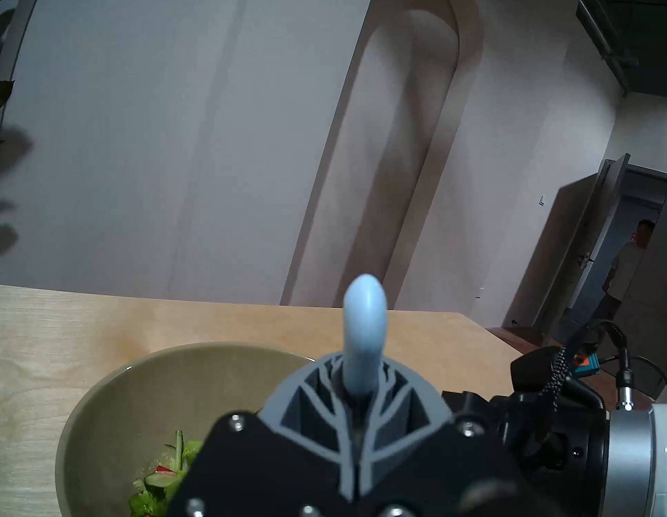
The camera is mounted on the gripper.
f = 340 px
sensor-to-spot at pixel 485,140 distance (meters): 2.01
sensor-to-spot at pixel 172,284 distance (meters): 1.48
sensor-to-spot at pixel 77,116 distance (meters): 1.17
sensor-to-spot at pixel 60,161 distance (meters): 1.19
sensor-to-spot at pixel 252,158 distance (meters): 1.40
sensor-to-spot at pixel 588,173 distance (meters): 3.30
Euclidean distance the spot at pixel 77,116 to the spot at pixel 252,158 (meters): 0.70
